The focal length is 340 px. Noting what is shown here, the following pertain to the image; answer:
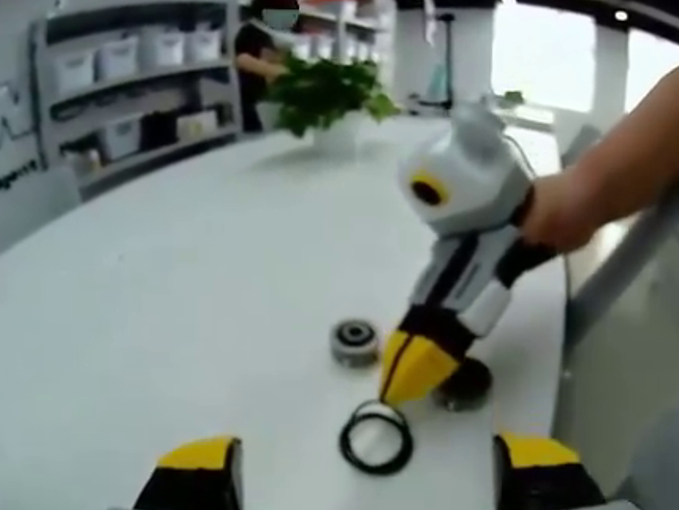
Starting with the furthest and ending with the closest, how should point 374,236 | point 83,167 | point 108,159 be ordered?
point 108,159 → point 83,167 → point 374,236

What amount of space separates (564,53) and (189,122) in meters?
4.84

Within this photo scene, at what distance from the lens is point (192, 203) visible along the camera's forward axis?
65.9 cm

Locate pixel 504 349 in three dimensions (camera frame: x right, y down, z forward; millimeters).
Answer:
(143, 81, 260)

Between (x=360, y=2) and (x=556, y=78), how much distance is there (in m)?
2.91

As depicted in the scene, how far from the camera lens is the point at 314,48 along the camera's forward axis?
2978mm

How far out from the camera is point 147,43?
1584 millimetres

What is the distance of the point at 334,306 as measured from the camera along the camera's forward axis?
33.0 centimetres

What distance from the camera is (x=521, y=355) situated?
251 millimetres

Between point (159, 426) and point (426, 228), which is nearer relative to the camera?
point (159, 426)

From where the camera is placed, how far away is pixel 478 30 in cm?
396.2

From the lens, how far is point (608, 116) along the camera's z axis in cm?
339.5

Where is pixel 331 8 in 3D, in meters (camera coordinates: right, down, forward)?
(-0.135, -2.678, 2.945)

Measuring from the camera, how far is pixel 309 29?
2945 millimetres

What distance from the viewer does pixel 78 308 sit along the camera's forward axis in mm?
352

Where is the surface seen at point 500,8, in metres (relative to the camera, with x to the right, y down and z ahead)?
(2.285, -3.757, 3.603)

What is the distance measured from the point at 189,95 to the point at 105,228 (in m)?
2.33

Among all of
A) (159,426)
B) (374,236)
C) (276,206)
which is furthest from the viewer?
(276,206)

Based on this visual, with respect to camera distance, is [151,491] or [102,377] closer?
[151,491]

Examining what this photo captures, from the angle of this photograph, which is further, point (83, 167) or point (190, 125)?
point (190, 125)

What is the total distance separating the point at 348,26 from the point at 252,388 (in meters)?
4.08

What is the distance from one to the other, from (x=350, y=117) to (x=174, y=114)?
1.85m

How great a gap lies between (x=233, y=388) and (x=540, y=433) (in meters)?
0.24
